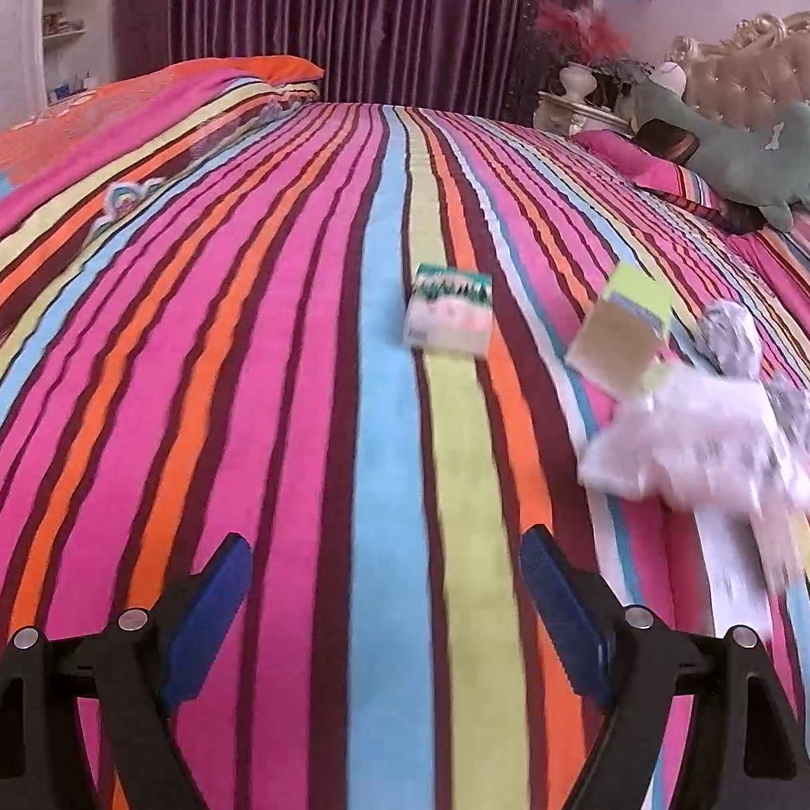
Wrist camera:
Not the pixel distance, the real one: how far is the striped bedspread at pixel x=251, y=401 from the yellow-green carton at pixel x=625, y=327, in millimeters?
Straight line: 221 mm.
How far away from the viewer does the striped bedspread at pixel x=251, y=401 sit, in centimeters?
Close to 21.5 cm.
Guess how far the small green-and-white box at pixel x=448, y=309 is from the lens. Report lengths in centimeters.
Looks like 24.1 cm.
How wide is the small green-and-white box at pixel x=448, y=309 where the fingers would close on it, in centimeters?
Probably around 5.3 cm.
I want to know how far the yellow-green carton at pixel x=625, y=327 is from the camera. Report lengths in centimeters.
Depth: 21.2 cm.
